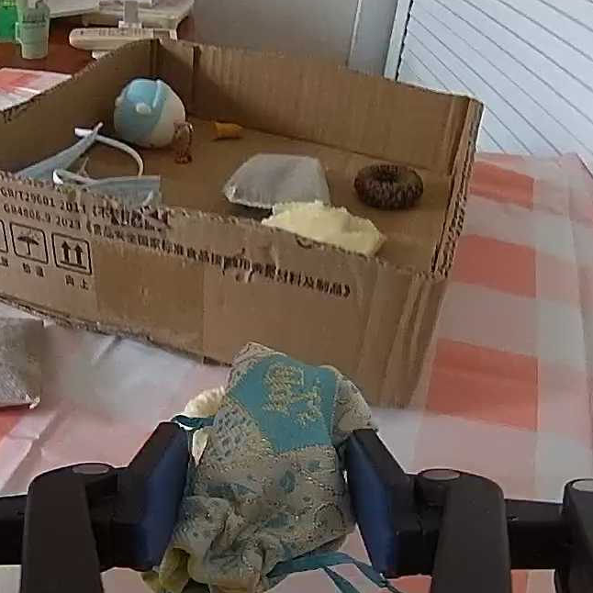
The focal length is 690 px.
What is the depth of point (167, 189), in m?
0.426
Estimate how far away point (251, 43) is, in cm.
110.6
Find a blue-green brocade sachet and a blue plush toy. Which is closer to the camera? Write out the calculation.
Blue-green brocade sachet: at (283, 463), depth ≈ 13.2 cm
Blue plush toy: at (150, 111), depth ≈ 43.8 cm
Depths: 13.2 < 43.8
Closer: blue-green brocade sachet
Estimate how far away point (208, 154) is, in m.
0.472
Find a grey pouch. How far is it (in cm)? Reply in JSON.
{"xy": [278, 183], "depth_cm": 39.5}
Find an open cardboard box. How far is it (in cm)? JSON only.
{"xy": [200, 279], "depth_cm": 29.4}
